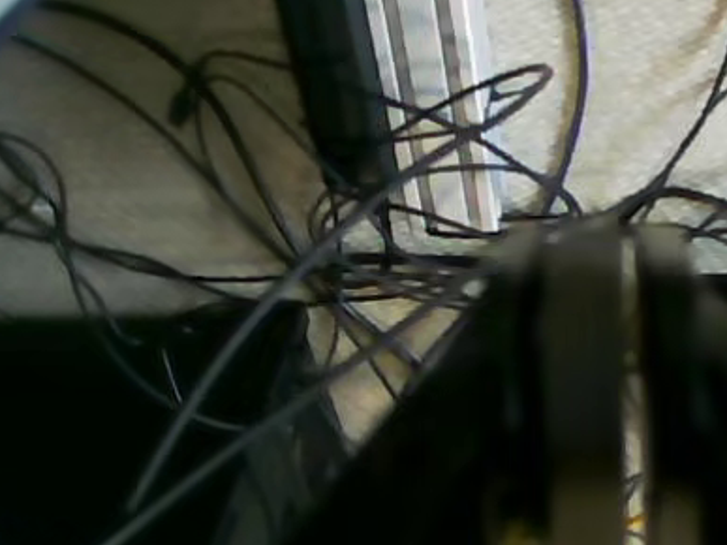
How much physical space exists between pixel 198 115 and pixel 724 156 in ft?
1.19

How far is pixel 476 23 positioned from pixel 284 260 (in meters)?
0.27

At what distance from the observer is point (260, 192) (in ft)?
2.61

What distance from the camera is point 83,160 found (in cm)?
81.4

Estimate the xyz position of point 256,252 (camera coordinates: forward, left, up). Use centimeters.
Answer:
(83.6, 7.5, 1.3)

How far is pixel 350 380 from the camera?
880 millimetres

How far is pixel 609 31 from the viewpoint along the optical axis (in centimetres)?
63.8

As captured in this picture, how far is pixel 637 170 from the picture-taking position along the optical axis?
695 millimetres

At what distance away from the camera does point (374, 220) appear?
0.76 m

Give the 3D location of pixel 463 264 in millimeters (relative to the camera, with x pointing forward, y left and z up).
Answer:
(773, -76, 6)

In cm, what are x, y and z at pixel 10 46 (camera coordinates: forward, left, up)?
(77.5, 22.3, 14.7)

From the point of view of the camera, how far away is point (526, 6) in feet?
2.10

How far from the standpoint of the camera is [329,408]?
875 millimetres

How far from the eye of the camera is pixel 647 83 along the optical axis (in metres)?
0.65
